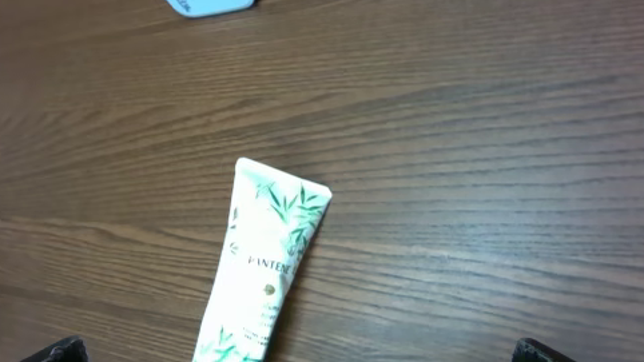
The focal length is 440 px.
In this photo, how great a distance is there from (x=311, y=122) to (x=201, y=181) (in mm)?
112

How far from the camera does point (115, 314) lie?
1.228 ft

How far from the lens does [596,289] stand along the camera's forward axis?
0.868ft

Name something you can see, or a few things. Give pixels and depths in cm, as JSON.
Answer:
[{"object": "tube", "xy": [254, 297], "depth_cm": 28.0}]

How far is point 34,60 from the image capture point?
508 mm

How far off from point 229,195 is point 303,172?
0.228 ft

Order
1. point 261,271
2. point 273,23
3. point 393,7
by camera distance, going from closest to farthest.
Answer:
point 261,271 → point 393,7 → point 273,23

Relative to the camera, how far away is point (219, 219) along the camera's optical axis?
36.3 centimetres

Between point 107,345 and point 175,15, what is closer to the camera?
point 107,345

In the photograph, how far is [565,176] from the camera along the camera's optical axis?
11.30 inches

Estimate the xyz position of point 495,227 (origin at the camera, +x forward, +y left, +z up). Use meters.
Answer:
(0.292, -0.114, -0.031)

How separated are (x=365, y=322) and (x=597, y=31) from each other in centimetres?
25.2

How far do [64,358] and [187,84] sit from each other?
1.200 feet

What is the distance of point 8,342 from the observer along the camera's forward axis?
40.8cm

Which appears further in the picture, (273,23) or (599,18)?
(273,23)

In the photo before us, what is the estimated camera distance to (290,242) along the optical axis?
0.987 feet

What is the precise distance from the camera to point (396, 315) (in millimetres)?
297

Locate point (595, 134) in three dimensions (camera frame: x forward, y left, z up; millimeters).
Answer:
(288, -175, 30)
